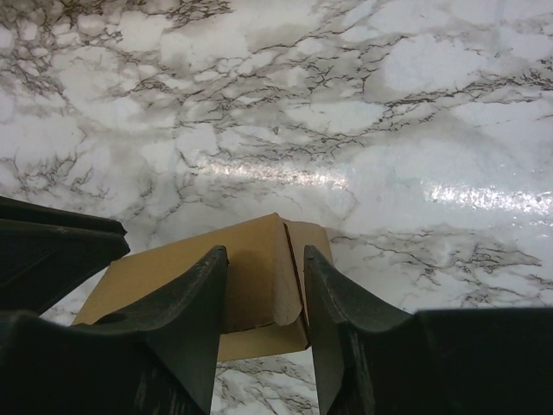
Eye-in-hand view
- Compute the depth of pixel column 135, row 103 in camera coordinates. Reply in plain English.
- Relative to the camera, pixel column 135, row 103 sits at a depth of 32.9cm.
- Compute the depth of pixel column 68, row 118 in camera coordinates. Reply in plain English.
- Relative to the camera, pixel column 68, row 118 sits at a depth of 35.7cm.
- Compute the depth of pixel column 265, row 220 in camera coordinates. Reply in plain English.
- Relative to the camera, pixel column 265, row 220 sits at a depth of 16.6cm.
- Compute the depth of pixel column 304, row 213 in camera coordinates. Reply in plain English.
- Relative to the camera, pixel column 304, row 213 sits at a depth of 27.0cm.
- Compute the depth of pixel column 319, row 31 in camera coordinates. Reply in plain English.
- Relative to the camera, pixel column 319, row 31 sits at a depth of 27.1cm.
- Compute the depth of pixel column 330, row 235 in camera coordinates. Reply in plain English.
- Relative to the camera, pixel column 330, row 235 sits at a depth of 26.2cm.
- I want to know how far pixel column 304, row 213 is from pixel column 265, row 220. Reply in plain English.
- Between pixel column 304, row 213 and pixel column 265, row 220, the distance is 10.7cm.
